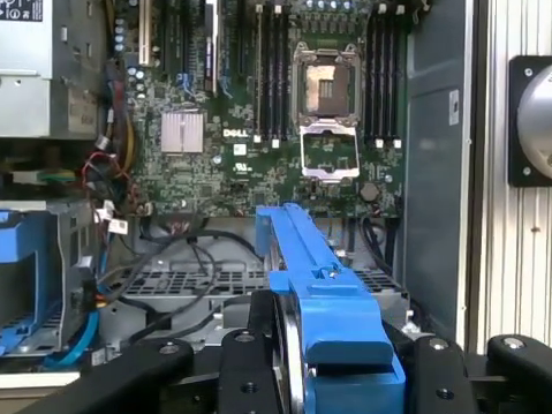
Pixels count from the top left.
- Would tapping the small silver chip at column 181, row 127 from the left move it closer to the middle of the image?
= yes
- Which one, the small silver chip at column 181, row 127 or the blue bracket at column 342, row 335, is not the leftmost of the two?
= the blue bracket
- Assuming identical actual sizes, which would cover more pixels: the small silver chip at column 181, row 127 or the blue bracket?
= the blue bracket
